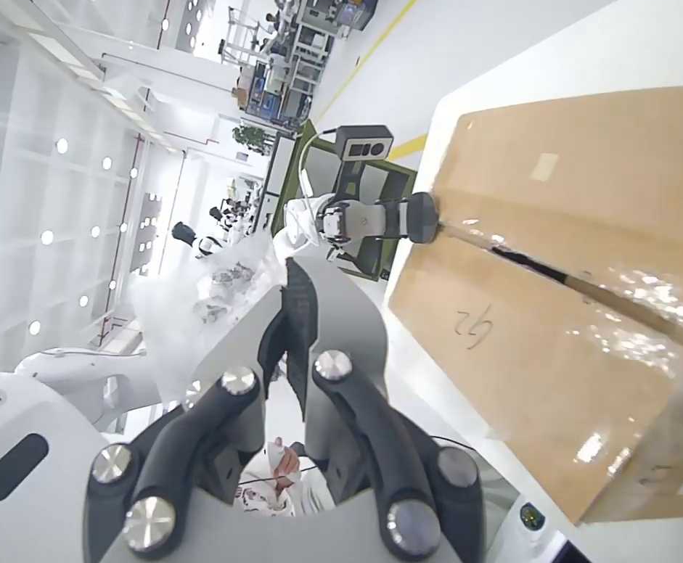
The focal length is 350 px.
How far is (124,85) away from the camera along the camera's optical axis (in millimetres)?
5132

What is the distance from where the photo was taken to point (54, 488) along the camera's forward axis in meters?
0.238

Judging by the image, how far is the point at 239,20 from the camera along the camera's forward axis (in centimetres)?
547.9

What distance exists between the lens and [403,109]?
8.010ft

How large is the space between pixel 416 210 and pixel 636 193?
0.703 feet

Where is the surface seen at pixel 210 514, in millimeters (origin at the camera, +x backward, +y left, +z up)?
(-57, 23, -41)

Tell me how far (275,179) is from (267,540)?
2116 millimetres

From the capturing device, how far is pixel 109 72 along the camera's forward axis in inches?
198.24

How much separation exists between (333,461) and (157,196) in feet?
24.628

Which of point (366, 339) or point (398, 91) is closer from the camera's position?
point (366, 339)

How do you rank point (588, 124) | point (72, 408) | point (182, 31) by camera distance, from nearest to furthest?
point (588, 124) < point (72, 408) < point (182, 31)

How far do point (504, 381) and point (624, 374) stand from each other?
0.087 meters

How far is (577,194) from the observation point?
24.5 centimetres

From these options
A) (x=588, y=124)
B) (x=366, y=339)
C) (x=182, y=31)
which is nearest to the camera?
(x=366, y=339)

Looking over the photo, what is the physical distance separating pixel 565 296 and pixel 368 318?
20.0cm

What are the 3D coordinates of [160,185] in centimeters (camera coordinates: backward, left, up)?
(-637.9, 359.1, 190.9)

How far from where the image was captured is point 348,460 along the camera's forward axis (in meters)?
0.077

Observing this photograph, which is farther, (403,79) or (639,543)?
(403,79)

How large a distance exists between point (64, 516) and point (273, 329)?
0.287m

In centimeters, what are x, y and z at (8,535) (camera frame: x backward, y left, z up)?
(-19.0, 22.6, -17.6)

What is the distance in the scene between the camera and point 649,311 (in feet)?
0.636

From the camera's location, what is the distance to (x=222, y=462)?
0.073 metres

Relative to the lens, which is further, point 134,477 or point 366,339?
point 366,339
